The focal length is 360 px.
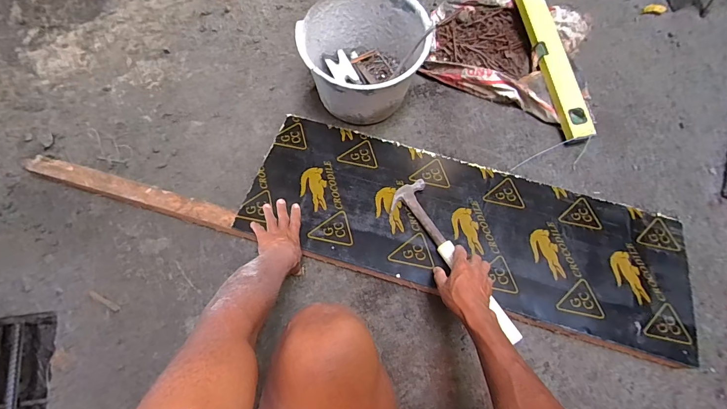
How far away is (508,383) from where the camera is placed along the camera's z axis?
0.474 metres

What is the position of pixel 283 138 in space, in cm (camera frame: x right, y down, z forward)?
(-18.9, -15.5, 85.5)

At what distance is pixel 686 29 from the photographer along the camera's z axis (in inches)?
39.24

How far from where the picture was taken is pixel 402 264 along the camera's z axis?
0.722 meters

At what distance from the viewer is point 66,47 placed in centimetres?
94.6

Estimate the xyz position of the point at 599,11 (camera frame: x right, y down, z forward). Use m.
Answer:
(0.669, -0.545, 1.021)

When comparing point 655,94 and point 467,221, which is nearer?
point 467,221

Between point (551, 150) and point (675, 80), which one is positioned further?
point (675, 80)

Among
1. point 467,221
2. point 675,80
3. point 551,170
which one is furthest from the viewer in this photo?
point 675,80

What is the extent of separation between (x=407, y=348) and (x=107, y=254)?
66.8 cm

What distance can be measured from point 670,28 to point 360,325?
1.207 meters

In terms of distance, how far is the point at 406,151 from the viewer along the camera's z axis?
0.862 metres

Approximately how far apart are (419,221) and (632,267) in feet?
1.513

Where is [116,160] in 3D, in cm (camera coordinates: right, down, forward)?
(-57.8, -10.2, 84.6)

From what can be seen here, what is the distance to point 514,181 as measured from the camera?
83.8cm

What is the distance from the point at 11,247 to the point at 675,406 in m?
1.403

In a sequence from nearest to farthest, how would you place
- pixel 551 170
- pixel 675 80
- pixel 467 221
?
pixel 467 221 → pixel 551 170 → pixel 675 80

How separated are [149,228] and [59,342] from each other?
26.9 centimetres

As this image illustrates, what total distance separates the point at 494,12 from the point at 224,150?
797 mm

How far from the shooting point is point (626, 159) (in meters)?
0.886

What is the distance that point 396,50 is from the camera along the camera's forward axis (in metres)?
0.888

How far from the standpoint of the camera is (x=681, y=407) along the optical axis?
0.702 metres

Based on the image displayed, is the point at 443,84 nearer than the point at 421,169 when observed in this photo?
No
